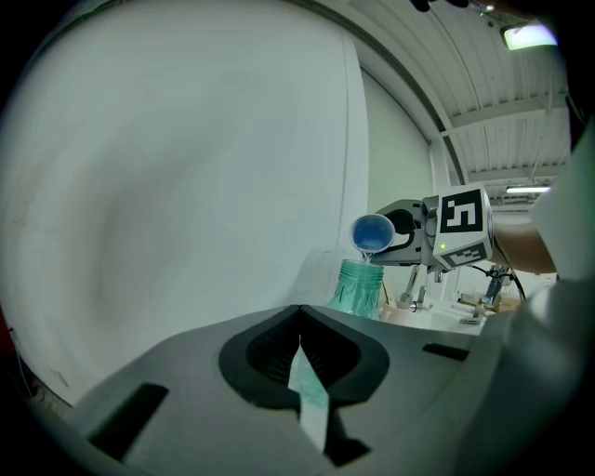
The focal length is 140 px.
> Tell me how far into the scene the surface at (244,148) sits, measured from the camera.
Roughly 22.7 cm.
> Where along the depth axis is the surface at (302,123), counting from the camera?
Approximately 27.6 cm.
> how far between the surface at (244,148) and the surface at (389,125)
approx 107.4 cm
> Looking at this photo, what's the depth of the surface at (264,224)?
24.9 cm.
